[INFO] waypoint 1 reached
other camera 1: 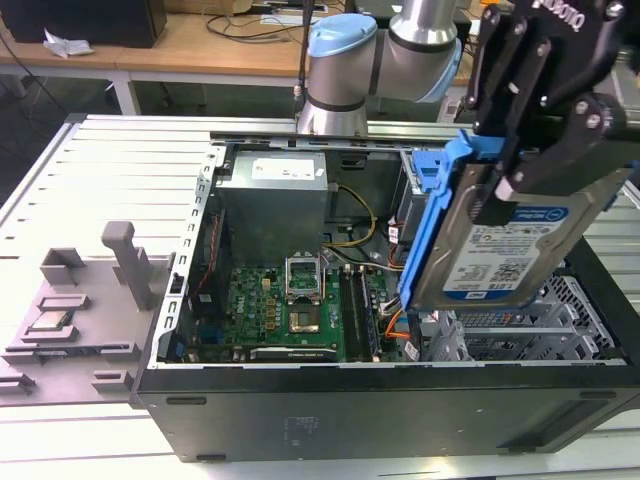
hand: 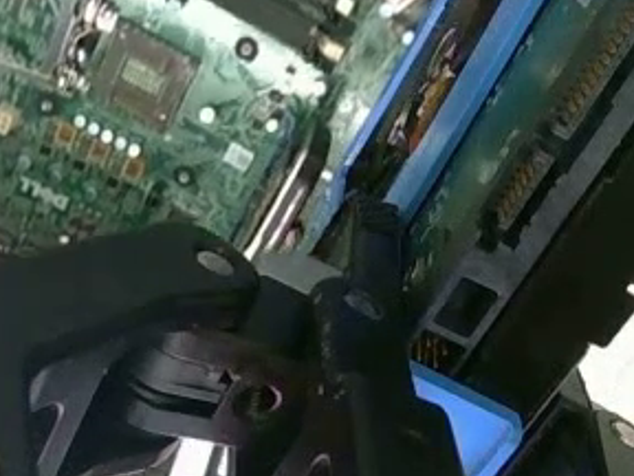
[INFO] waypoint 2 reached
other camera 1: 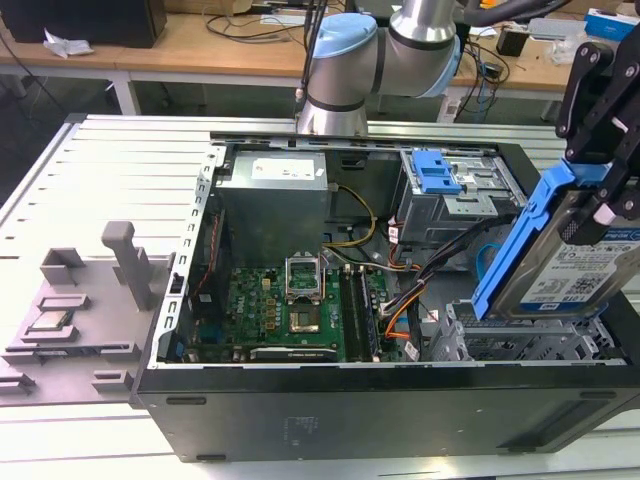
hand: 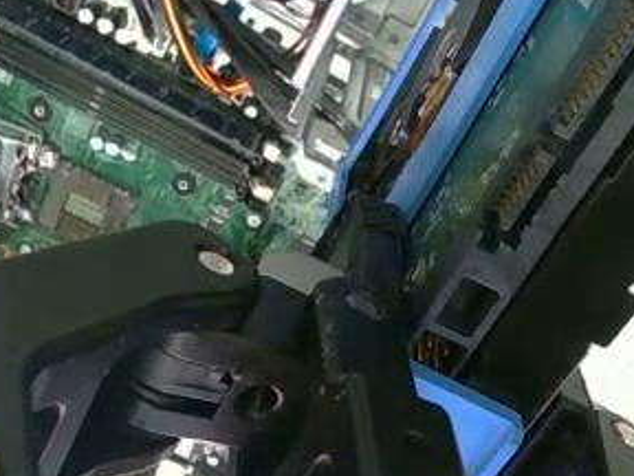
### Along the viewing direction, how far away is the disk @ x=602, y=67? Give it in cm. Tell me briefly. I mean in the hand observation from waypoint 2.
It's 10.9 cm away.

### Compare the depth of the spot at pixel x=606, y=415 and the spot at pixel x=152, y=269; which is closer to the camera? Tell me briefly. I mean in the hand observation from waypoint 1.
I'd say the spot at pixel x=152, y=269.

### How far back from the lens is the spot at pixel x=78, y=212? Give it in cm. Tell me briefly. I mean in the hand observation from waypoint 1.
Depth: 47.7 cm.

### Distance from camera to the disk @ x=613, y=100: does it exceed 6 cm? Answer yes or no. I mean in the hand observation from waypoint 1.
Yes

